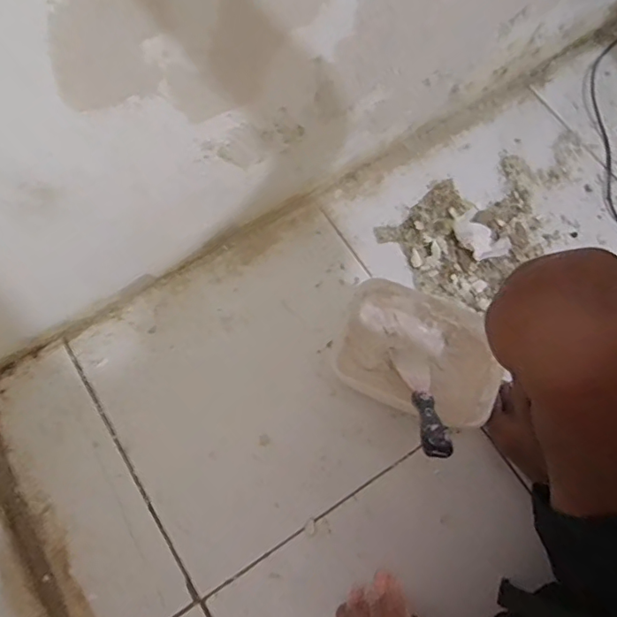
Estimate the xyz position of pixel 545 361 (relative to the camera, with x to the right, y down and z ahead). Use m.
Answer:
(0.148, 0.033, 0.322)

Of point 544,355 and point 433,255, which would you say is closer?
point 544,355

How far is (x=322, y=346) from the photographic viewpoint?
2.317 ft

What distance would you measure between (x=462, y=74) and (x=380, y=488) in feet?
1.863

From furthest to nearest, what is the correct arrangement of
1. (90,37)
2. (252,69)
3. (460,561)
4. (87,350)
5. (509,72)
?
(509,72) > (87,350) > (460,561) > (252,69) > (90,37)

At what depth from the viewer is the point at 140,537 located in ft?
2.071

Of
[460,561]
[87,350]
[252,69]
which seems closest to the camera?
[252,69]

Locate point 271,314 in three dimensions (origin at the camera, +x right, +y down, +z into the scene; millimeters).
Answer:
(-52, 8, 727)

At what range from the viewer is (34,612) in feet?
1.924

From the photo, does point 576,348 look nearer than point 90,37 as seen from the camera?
Yes

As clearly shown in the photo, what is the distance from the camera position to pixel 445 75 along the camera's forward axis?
698mm

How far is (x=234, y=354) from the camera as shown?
70.6 centimetres

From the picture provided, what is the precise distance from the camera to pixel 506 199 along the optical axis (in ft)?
2.515

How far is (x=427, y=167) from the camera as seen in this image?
2.579ft

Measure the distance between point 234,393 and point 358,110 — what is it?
0.399 metres

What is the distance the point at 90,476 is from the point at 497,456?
0.511 metres

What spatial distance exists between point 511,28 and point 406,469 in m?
0.592

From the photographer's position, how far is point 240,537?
2.069 feet

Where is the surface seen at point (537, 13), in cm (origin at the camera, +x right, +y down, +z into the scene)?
(30.4, -39.3, 68.9)

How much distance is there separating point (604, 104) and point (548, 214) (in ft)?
0.733

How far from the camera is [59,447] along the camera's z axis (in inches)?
25.95

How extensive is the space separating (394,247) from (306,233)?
129 mm

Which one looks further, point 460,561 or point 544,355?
point 460,561
